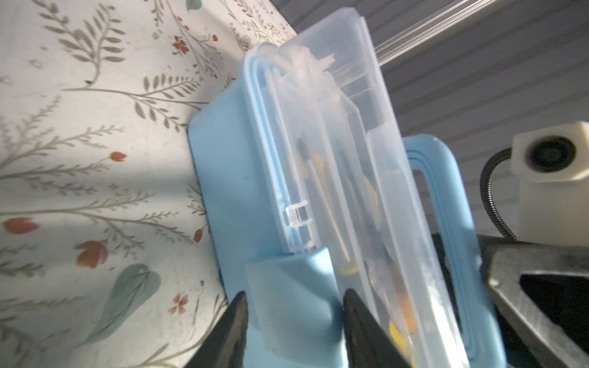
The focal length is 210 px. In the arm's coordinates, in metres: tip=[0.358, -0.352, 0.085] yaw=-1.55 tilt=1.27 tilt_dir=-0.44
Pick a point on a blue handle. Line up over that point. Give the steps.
Blue handle: at (449, 191)
Going straight down, the gripper lands at: (293, 303)
Offset right in the image ≈ 0.025 m
Offset up in the image ≈ 0.042 m
Image right, in the arm's axes = (cos(yaw), sin(yaw)) = (cos(-1.55), sin(-1.55)) = (0.021, -1.000)
Image up, in the arm's axes = (-sin(yaw), cos(yaw)) = (1.000, 0.021)
Move = offset right * image right + offset up * image up = 0.025 * (0.021, -1.000) + 0.042 * (1.000, 0.021) = (0.043, -0.024) m
Target = tip + move = (0.358, -0.352) + (0.043, -0.024) = (0.401, -0.376) m
Distance to move = sqrt(0.043^2 + (-0.024)^2) = 0.049 m
Already lined up (within 0.02 m)? 0.049 >= 0.02, so no
